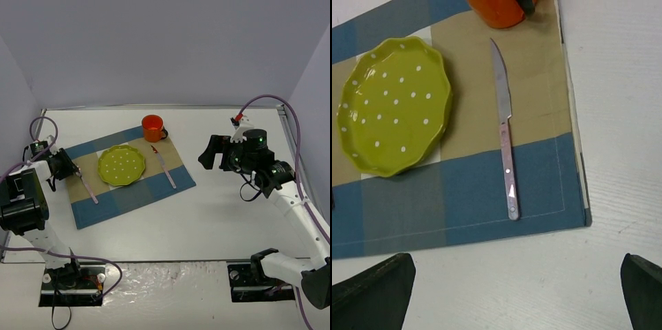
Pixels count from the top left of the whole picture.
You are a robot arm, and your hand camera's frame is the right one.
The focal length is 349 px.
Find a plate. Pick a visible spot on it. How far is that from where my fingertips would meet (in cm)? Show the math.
Where the fingertips would meet: at (515, 259), depth ~ 14.9 cm
Plate: at (394, 106), depth ~ 47.9 cm
Ahead = object depth - fingertip depth = 47.9 - 14.9 = 33.0 cm
Right of the fingertips ~ -16.7 cm
Down from the fingertips ~ -16.5 cm
Straight-line distance = sqrt(ahead**2 + right**2 + down**2) = sqrt(33.0**2 + (-16.7)**2 + (-16.5)**2) = 40.5 cm
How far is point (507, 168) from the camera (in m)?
0.403
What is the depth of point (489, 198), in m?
0.412
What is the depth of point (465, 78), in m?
0.444
